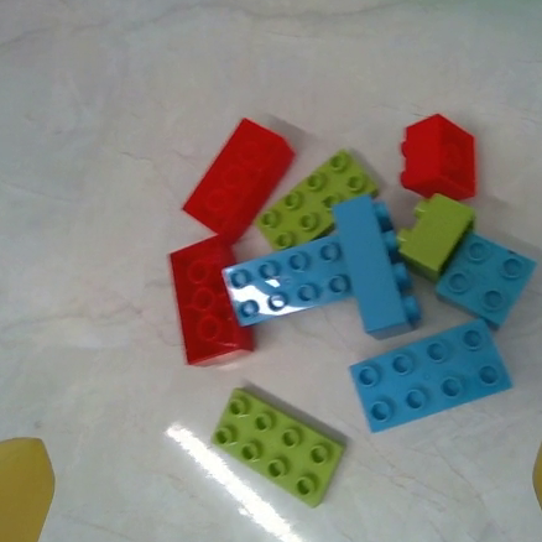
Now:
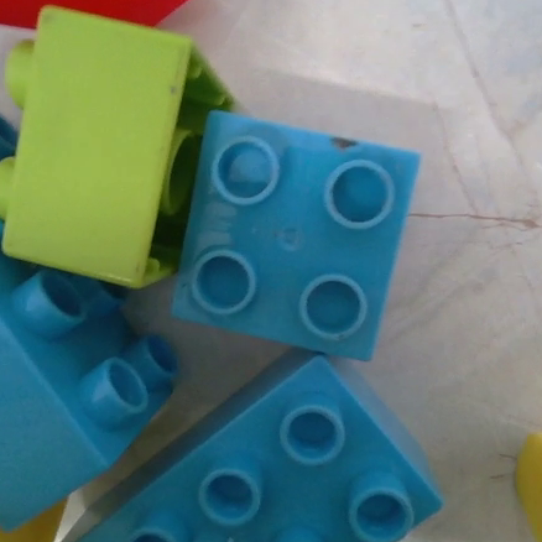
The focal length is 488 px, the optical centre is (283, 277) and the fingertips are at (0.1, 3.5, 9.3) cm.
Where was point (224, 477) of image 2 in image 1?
[435, 344]
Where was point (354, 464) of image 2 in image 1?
[484, 355]
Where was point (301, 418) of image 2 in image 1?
[470, 332]
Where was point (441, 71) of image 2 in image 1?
out of view
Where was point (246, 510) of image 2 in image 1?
[440, 358]
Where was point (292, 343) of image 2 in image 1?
[474, 308]
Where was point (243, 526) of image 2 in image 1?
[436, 365]
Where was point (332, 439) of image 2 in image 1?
[478, 343]
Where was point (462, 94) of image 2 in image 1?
out of view
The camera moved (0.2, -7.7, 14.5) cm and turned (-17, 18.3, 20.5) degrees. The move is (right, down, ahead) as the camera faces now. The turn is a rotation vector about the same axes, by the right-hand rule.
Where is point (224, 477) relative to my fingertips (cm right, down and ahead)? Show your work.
Same point in image 1: (435, 344)
Lens distortion: small
Without the rotation = (435, 344) rotated by (17, -18.3, -20.5) degrees = (265, 172)
Parallax in y = 172 − 477 = -305 px
Pixels from centre = 172 − 277 = -105 px
Depth = (focal length × move down − pixels from centre × move ahead) / parallax = (488 × (-7.7) − (-105) × 14.5) / (-305) = (-3757.6 − (-1522.5)) / (-305) = -2235.1 / (-305) = 7.3 cm
Right of the camera = (x − centre x) × depth / focal length = (224 − 283) × 7.3 / 488 = -0.9 cm
Down from the camera = (y − centre y) × depth / focal length = (477 − 277) × 7.3 / 488 = 3.0 cm
Offset = (right, down, depth) − fingertips = (-0.9, 3.0, 7.3) − (0.1, 3.5, 9.3) = (-1.0, -0.5, -2.0) cm
Between the fingers? maybe
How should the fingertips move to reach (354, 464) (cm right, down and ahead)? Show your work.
Same point in image 1: (484, 355)
Lens distortion: small
Without the rotation = (484, 355) rotated by (17, -18.3, -20.5) degrees = (310, 166)
Parallax in y = 166 − 464 = -298 px
Pixels from centre = 166 − 277 = -111 px
Depth = (focal length × move down − pixels from centre × move ahead) / parallax = (488 × (-7.7) − (-111) × 14.5) / (-298) = (-3757.6 − (-1609.5)) / (-298) = -2148.1 / (-298) = 7.2 cm
Right of the camera = (x − centre x) × depth / focal length = (354 − 283) × 7.2 / 488 = 1.0 cm
Down from the camera = (y − centre y) × depth / focal length = (464 − 277) × 7.2 / 488 = 2.8 cm
Offset = (right, down, depth) − fingertips = (1.0, 2.8, 7.2) − (0.1, 3.5, 9.3) = (0.9, -0.7, -2.1) cm
Between the fingers? maybe
